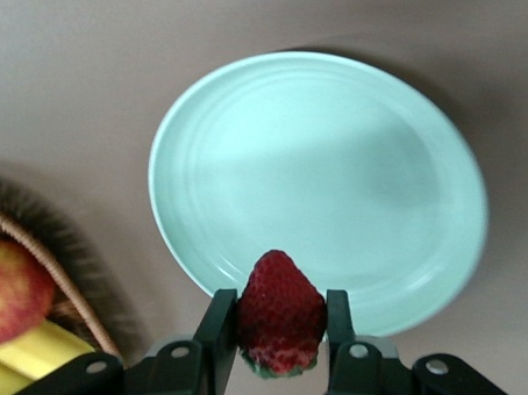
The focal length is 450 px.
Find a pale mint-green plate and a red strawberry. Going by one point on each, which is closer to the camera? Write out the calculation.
Pale mint-green plate: pixel (316, 169), depth ≈ 26.9 cm
Red strawberry: pixel (279, 318), depth ≈ 13.9 cm
Depths: 13.9 < 26.9
Closer to the camera: red strawberry
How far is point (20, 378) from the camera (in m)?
0.36
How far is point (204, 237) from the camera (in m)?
0.30
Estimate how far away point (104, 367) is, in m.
0.11
